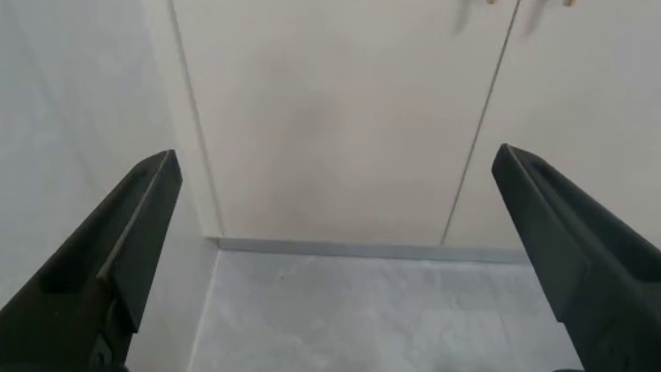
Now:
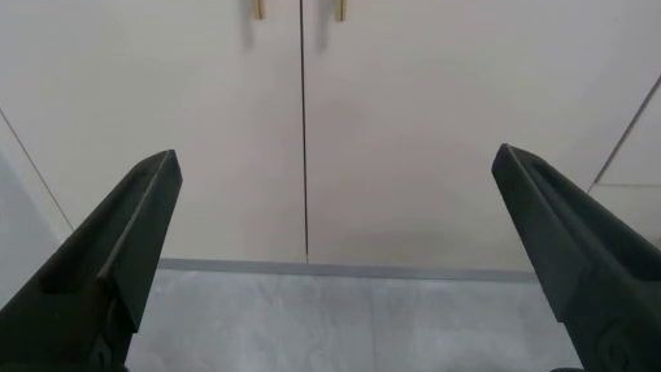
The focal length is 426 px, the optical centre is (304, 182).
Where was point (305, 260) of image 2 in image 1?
[440, 244]
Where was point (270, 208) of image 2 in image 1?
[426, 189]
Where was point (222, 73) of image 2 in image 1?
[427, 54]
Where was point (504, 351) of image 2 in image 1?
hidden
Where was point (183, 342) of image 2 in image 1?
[318, 323]
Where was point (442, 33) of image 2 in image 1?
[644, 17]
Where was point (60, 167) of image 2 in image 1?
[236, 146]
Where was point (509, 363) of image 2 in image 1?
hidden
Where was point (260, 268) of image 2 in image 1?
[381, 253]
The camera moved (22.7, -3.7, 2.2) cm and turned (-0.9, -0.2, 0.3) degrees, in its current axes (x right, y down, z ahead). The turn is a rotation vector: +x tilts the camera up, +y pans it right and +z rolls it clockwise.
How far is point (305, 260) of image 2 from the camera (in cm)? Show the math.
Match in image 1: (440, 244)
Lens distortion: small
Without the rotation = (440, 244) rotated by (0.9, 0.2, -0.3) degrees = (442, 237)
Shift in x = 442 − 305 = 137 px
Pixels from centre = 442 − 304 = 138 px
Depth = (focal length × move right − pixels from centre × move ahead) / shift = (426 × 22.7 − 138 × 2.2) / 137 = (9670.2 − 303.6) / 137 = 9366.6 / 137 = 68.4 cm
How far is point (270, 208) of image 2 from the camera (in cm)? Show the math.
Match in image 1: (426, 189)
Lens distortion: small
Without the rotation = (426, 189) rotated by (0.9, 0.2, -0.3) degrees = (428, 182)
Shift in x = 428 − 270 = 158 px
Pixels from centre = 428 − 304 = 124 px
Depth = (focal length × move right − pixels from centre × move ahead) / shift = (426 × 22.7 − 124 × 2.2) / 158 = (9670.2 − 272.8) / 158 = 9397.4 / 158 = 59.5 cm
